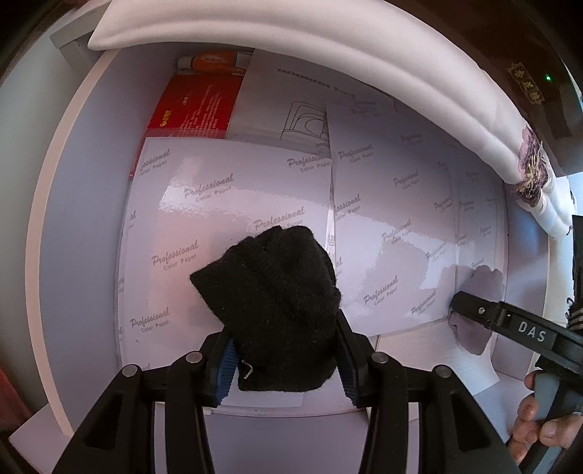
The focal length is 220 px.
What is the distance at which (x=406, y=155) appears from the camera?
0.598 feet

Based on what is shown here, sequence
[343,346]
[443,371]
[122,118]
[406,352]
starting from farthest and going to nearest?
[406,352] > [122,118] > [343,346] > [443,371]

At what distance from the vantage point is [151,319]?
144mm

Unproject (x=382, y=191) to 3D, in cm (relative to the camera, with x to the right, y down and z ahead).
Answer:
(7.6, -4.7, 17.2)

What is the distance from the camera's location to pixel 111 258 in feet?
0.468

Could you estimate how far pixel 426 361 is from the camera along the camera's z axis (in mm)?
182

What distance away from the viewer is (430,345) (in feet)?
0.602

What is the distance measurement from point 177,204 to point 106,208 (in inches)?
2.38

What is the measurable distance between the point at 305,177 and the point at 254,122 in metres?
0.070

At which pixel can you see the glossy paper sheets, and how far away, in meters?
(204, 204), 0.156 meters

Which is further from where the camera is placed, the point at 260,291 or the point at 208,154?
the point at 208,154

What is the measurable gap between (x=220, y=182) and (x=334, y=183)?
0.280ft

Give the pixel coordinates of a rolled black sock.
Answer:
[276, 291]

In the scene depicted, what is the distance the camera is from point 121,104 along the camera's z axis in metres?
0.110

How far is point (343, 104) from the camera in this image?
0.175 metres

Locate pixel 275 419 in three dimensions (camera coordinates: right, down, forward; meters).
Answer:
(-0.011, 0.142, 0.149)

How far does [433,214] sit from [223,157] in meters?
0.196

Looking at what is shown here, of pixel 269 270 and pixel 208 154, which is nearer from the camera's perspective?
pixel 269 270

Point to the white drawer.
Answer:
(43,233)

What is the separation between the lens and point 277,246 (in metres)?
0.116
